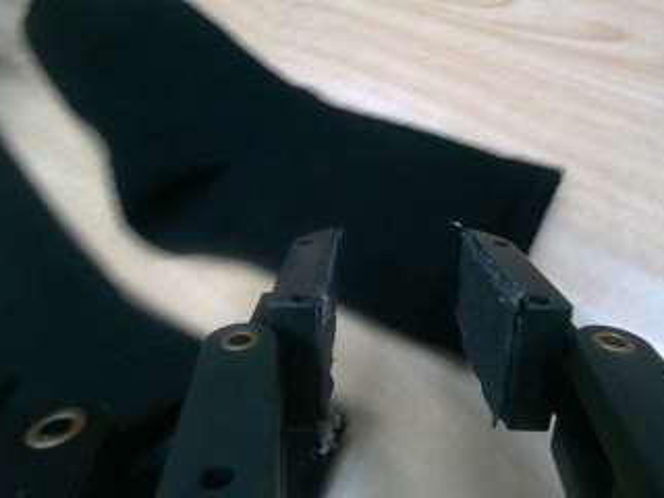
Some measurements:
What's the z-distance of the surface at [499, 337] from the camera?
3.1 inches.
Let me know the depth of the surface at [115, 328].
6.0 inches.
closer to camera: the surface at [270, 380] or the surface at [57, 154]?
The surface at [270, 380].
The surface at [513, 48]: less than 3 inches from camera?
No.
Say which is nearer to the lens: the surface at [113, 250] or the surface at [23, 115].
The surface at [113, 250].
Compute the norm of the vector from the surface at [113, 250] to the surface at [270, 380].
5.4 inches.
